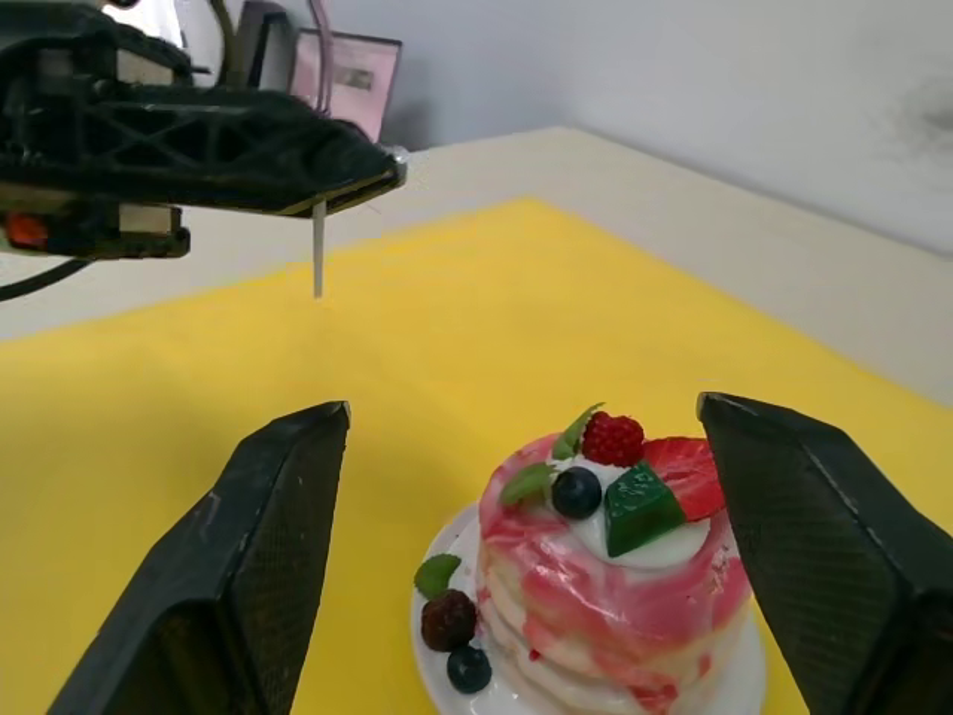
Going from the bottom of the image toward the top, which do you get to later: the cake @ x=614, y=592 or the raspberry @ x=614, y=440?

the raspberry

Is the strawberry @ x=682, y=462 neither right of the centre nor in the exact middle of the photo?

no

